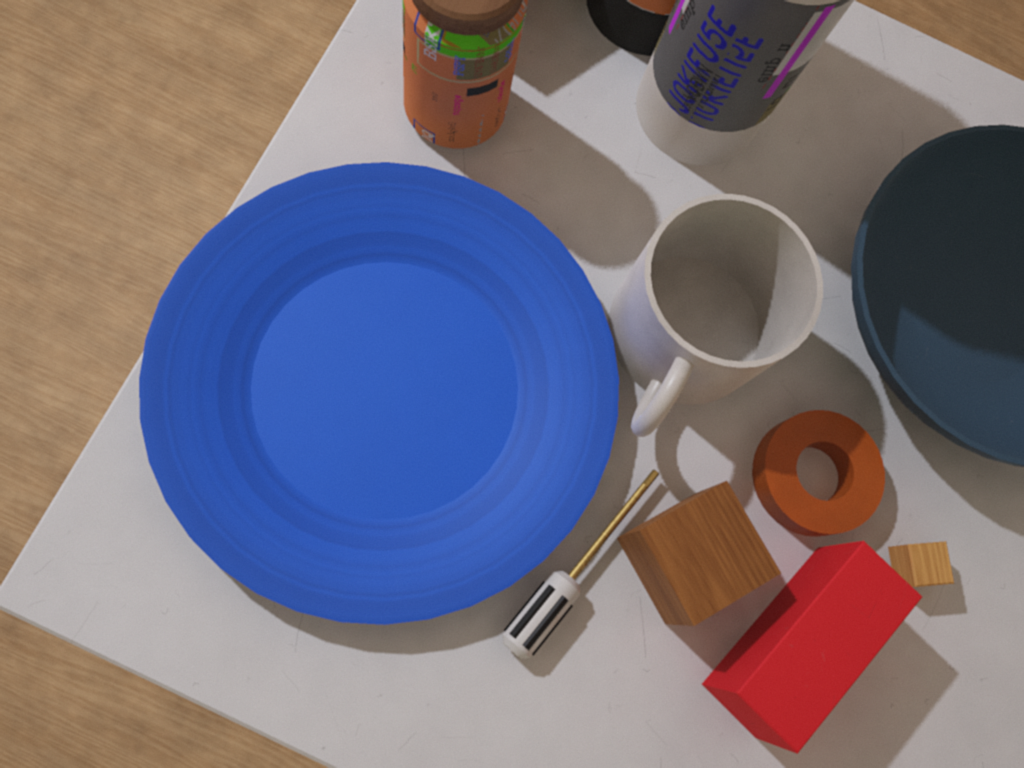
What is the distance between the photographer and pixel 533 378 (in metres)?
0.49

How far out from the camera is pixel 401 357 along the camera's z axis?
491 millimetres

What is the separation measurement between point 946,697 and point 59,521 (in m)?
0.47

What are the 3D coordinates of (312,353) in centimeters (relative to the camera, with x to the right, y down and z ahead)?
(-10.6, -1.6, 48.6)

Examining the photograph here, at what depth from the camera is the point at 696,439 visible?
1.648ft

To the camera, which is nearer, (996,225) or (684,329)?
(684,329)

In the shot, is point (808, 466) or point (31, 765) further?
point (31, 765)

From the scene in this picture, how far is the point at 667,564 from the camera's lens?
0.43 metres

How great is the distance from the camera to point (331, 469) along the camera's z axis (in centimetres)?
47.3

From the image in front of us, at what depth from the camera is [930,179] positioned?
528mm

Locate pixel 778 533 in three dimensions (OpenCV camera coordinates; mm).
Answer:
(145, 81, 495)

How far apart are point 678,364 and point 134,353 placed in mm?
1131

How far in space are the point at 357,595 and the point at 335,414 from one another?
0.312ft

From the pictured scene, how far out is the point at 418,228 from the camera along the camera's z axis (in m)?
0.50

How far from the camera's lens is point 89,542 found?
0.46 metres

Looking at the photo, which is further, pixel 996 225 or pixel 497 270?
pixel 996 225

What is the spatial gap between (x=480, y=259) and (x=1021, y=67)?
1.58 m
